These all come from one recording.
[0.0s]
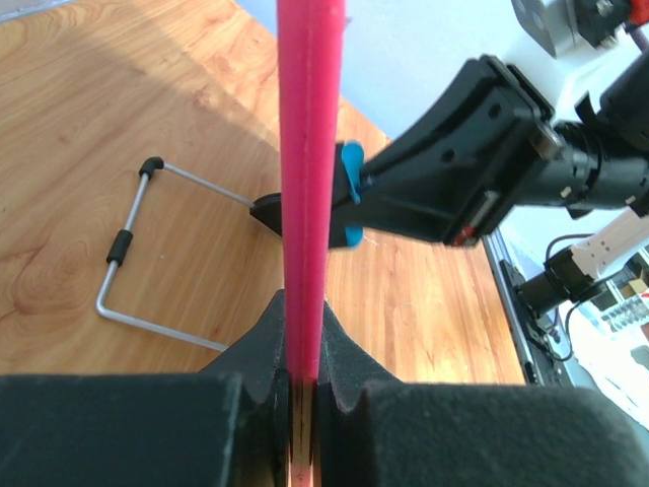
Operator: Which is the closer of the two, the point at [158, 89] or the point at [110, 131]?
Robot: The point at [110, 131]
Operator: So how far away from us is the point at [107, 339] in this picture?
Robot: 24.8 cm
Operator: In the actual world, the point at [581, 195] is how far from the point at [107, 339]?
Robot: 30.2 cm
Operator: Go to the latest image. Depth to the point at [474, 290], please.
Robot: 69.1 cm
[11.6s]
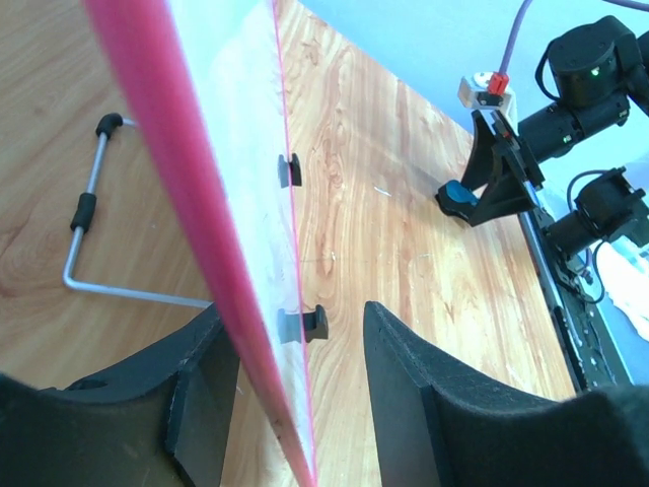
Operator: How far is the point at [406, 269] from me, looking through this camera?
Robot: 46.2 cm
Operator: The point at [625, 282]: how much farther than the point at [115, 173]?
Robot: 57.4 cm
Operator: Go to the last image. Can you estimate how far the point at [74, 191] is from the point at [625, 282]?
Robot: 97.0 cm
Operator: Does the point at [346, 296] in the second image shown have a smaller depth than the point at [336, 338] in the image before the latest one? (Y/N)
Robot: N
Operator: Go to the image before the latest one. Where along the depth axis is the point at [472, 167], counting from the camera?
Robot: 24.5 cm
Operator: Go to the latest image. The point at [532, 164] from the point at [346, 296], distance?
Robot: 30.4 cm
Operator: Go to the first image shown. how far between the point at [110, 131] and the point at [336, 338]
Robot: 32.7 cm
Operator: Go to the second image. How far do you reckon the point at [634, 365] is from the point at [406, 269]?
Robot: 46.5 cm
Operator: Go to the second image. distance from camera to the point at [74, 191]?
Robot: 27.7 cm
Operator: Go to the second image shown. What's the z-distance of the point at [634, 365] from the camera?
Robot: 67.4 cm
